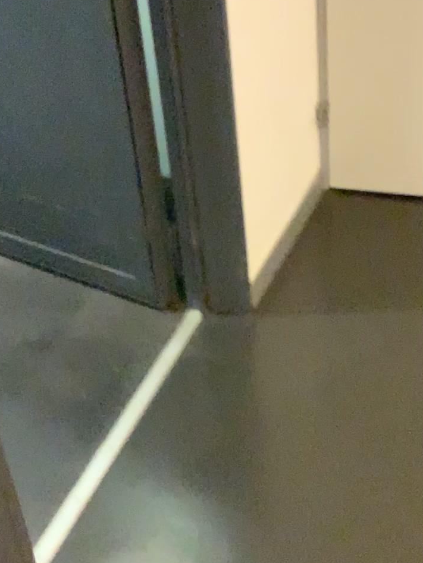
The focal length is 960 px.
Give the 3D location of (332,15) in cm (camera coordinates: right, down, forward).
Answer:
(33, -72, 258)

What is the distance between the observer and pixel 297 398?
82.8 inches

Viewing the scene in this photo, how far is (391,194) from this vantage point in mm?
2813

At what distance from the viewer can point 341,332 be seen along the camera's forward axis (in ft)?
7.53

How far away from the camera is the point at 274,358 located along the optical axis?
2.23 metres

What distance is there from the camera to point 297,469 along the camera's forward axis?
6.31ft

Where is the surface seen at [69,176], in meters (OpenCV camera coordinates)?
(-0.35, -0.26, 2.37)

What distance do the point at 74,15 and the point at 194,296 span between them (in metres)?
0.74

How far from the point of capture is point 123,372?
2.25 meters

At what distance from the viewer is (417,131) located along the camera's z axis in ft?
8.81

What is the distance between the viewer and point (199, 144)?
215 cm

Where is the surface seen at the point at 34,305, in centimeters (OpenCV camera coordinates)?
(-46, 6, 255)

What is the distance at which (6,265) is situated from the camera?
8.88ft
